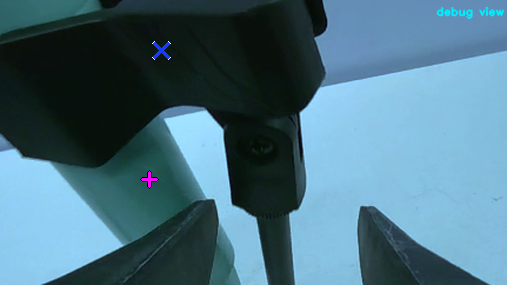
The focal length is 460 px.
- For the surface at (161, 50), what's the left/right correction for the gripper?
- Measured sideways from the fingers, the position of the surface at (161, 50) is 2.3 cm to the left.
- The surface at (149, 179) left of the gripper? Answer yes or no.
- Yes.
